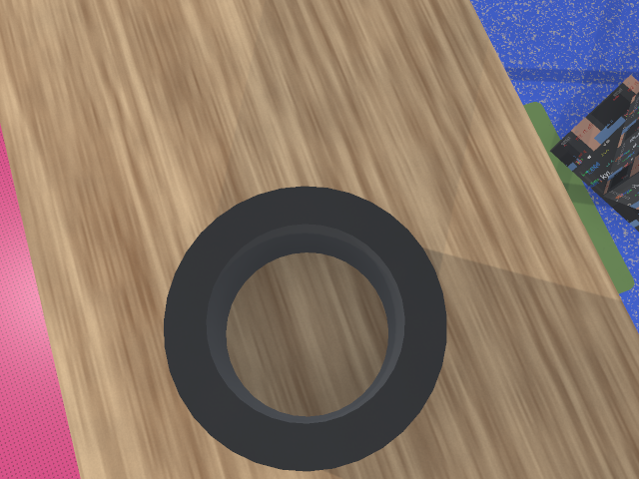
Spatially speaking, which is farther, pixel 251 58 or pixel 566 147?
pixel 566 147

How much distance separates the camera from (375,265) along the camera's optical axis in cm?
22.9

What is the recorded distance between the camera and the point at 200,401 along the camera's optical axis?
19.9 cm

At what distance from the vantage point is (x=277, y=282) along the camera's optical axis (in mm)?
260

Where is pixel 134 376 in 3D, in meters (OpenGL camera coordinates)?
(-0.085, -0.063, -0.248)

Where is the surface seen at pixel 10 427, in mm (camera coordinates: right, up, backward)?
(-651, -397, -1143)

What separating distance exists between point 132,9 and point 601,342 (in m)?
0.297

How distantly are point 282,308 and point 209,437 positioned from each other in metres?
0.065

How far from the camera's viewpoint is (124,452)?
0.239 m

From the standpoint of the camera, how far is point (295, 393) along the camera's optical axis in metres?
0.246

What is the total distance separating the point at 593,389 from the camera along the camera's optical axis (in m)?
0.248

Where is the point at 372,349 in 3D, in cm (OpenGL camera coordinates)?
(2.5, -5.1, -25.2)

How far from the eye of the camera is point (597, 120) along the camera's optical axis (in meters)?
0.601

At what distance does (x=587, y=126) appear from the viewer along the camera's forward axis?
1.964ft

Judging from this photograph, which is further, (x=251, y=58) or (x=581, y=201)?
(x=581, y=201)

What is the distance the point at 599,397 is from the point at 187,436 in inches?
7.37

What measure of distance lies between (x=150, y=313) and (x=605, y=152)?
532mm

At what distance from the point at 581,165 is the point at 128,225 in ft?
1.650

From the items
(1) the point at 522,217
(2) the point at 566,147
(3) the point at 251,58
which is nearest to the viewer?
(1) the point at 522,217

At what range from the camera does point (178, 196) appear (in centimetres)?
27.1

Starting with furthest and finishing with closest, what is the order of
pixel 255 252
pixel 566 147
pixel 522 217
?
pixel 566 147, pixel 522 217, pixel 255 252

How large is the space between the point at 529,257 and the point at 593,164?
1.272ft
